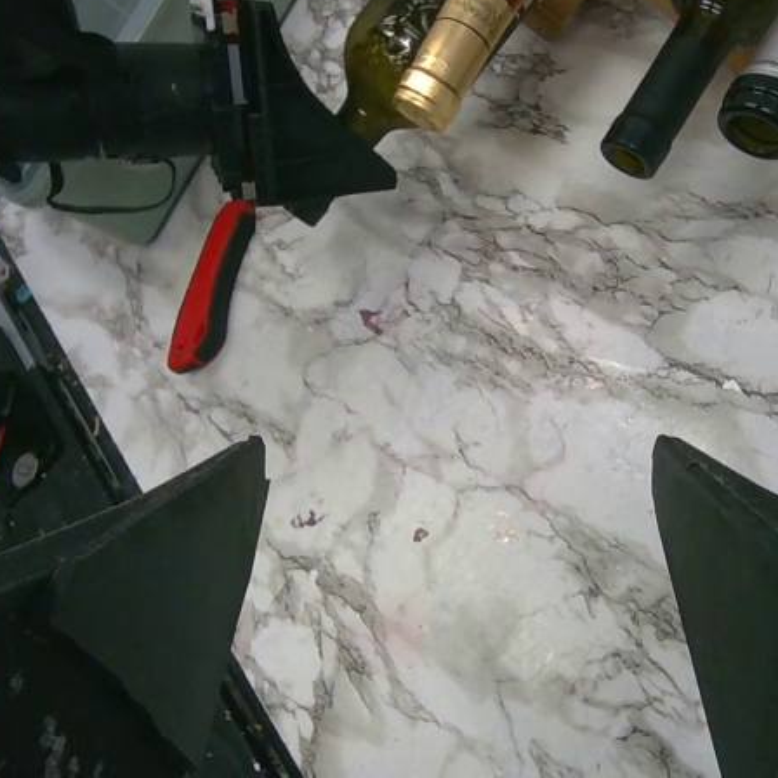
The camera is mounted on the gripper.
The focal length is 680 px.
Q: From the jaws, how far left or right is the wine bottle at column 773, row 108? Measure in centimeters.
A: 9.2 centimeters to the right
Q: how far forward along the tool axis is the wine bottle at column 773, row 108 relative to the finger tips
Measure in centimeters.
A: 10.5 centimeters
